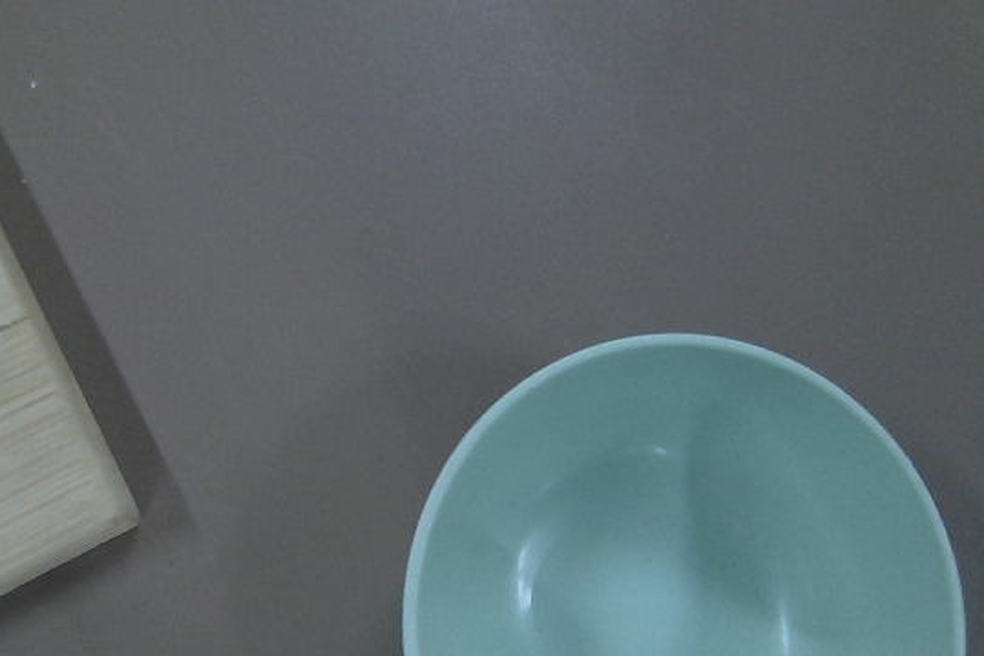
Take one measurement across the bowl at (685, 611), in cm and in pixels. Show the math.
Real size ≈ 13.7 cm
Edge pixels: (404, 605), (961, 605)
Size in pixels = 961 - 404 = 557 px
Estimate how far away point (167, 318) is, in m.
0.257
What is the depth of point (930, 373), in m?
0.272
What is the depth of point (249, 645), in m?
0.244
